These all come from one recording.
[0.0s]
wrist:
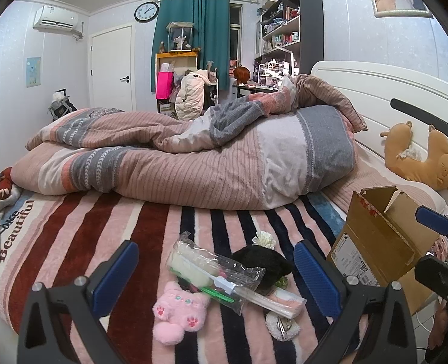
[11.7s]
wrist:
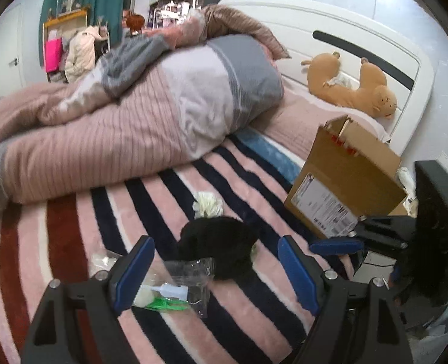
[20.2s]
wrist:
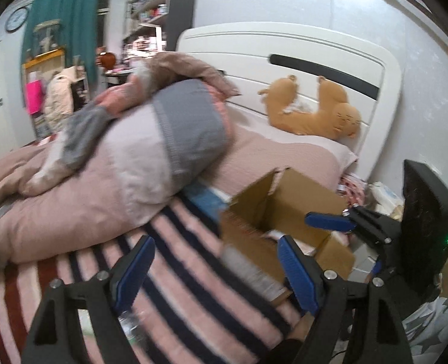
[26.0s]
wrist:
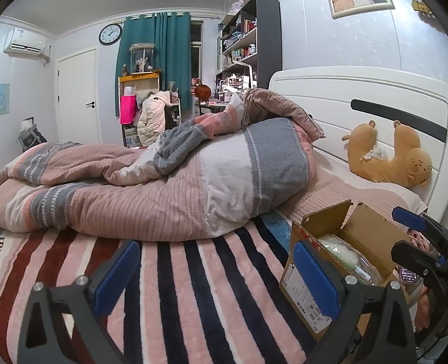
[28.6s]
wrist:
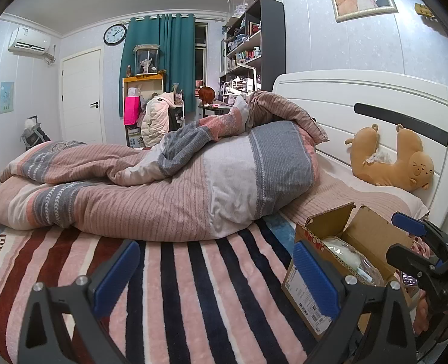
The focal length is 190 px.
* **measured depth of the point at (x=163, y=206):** 0.431 meters
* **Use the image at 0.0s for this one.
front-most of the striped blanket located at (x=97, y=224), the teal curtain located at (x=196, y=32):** the striped blanket
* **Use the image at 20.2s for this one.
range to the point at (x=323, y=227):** 0.189 meters
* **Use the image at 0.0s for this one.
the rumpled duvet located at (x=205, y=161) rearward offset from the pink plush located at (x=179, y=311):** 0.283 meters
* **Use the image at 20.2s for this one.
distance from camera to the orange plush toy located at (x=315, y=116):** 0.637 meters
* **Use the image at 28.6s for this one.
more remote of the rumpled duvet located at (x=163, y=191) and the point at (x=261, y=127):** the point at (x=261, y=127)
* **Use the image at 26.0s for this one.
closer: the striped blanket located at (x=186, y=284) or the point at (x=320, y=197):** the striped blanket located at (x=186, y=284)
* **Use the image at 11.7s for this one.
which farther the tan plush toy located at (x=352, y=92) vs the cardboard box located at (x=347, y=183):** the tan plush toy
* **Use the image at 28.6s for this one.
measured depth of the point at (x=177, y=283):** 0.325 meters
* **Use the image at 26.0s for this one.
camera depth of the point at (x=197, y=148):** 0.559 meters
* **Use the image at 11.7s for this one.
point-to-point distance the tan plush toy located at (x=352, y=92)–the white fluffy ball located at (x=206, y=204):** 0.742 meters
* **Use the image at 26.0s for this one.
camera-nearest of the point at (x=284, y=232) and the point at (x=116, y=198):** the point at (x=116, y=198)
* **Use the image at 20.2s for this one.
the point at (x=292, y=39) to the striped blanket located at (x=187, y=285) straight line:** 0.991 meters
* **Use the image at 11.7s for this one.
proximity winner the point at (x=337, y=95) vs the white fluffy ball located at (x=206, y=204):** the white fluffy ball located at (x=206, y=204)
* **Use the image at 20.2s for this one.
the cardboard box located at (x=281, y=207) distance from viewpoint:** 0.368 meters
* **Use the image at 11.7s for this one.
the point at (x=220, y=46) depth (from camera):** 0.431 meters
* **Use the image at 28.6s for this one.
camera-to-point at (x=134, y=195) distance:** 0.441 meters
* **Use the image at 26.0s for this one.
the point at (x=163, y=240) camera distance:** 0.419 meters
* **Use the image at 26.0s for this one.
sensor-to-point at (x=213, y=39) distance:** 2.414 meters
